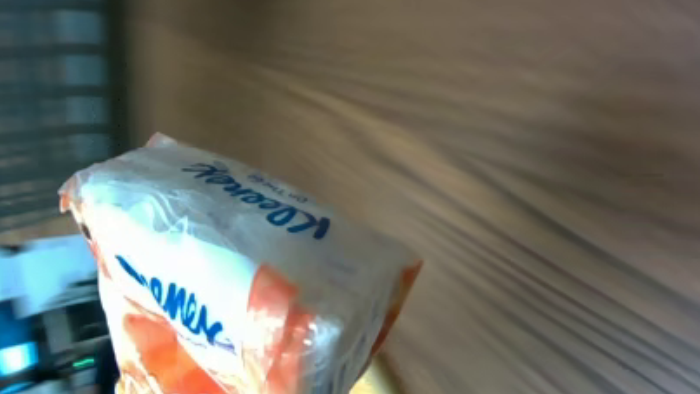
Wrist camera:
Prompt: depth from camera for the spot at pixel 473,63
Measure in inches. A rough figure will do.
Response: 7 inches.

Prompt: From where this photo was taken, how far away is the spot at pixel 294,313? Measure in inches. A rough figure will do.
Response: 3 inches.

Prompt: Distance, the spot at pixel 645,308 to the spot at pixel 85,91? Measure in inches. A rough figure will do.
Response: 19 inches.

